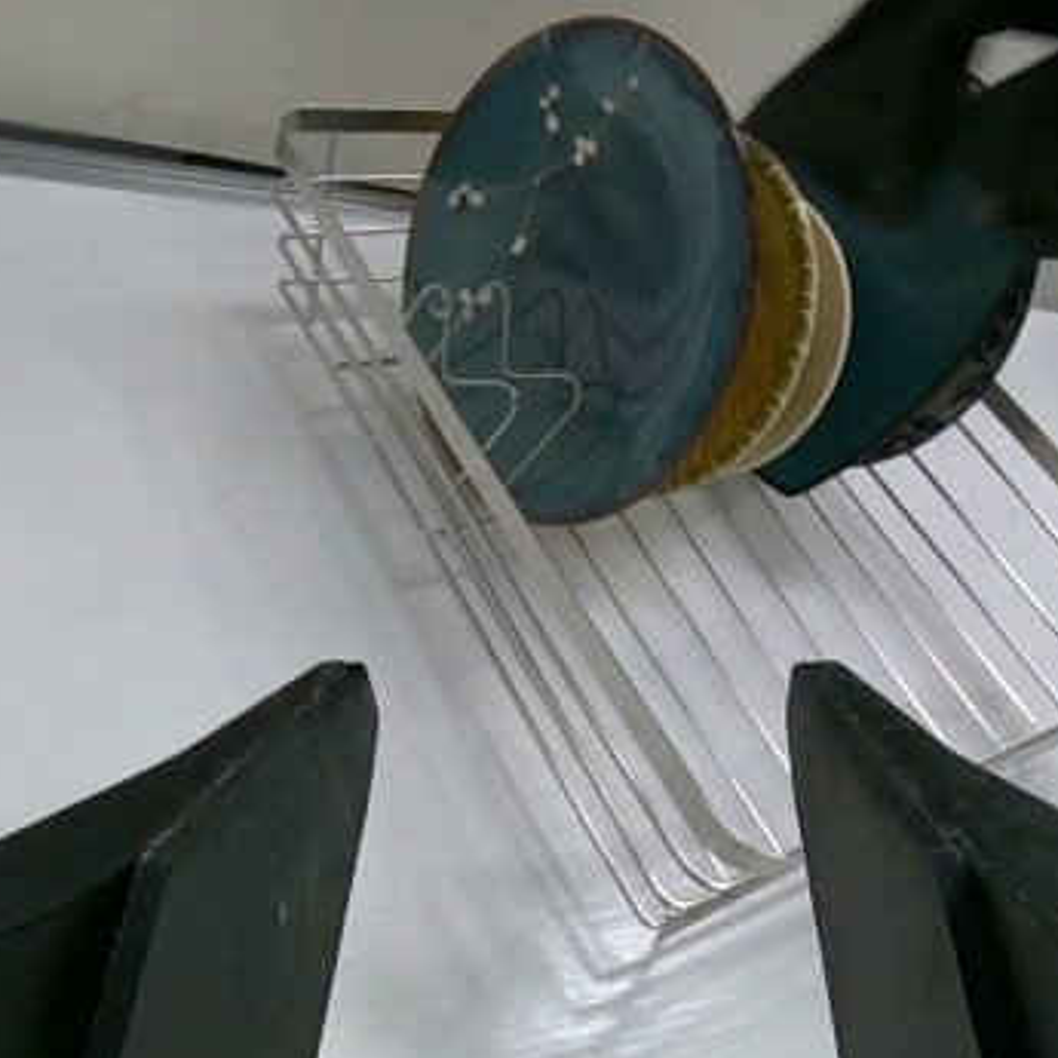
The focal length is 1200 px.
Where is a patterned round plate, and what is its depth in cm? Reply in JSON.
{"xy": [584, 240], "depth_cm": 50.5}
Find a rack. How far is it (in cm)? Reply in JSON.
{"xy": [964, 571], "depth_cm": 68.5}
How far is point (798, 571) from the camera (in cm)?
63.2
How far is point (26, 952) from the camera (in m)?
0.067
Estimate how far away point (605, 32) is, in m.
0.482
